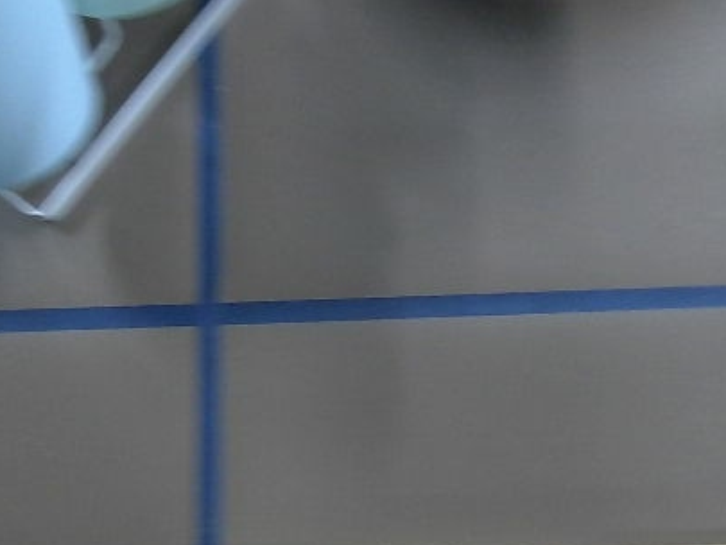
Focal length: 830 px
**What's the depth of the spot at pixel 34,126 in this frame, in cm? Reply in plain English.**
Along the camera's viewing axis, the spot at pixel 34,126 is 26.7 centimetres out.

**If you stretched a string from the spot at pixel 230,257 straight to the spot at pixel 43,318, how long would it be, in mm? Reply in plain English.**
Measured point to point, the spot at pixel 230,257 and the spot at pixel 43,318 are 86 millimetres apart.

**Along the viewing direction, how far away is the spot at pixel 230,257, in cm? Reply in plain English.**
The z-distance from the camera to the spot at pixel 230,257 is 37.1 centimetres.

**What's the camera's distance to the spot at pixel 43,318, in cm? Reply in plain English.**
Measured from the camera, the spot at pixel 43,318 is 36.6 centimetres away.

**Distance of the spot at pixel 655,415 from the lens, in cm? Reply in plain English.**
The depth of the spot at pixel 655,415 is 36.6 centimetres.

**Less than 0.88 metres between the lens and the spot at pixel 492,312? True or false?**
true

